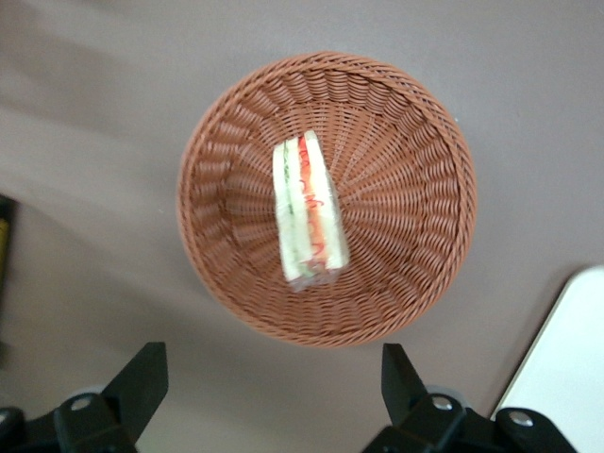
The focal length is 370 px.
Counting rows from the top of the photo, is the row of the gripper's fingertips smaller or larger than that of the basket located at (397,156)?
Larger.
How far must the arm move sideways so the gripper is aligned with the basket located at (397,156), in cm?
11.0 cm to the right.
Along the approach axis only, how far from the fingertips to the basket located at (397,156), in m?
0.235 m.
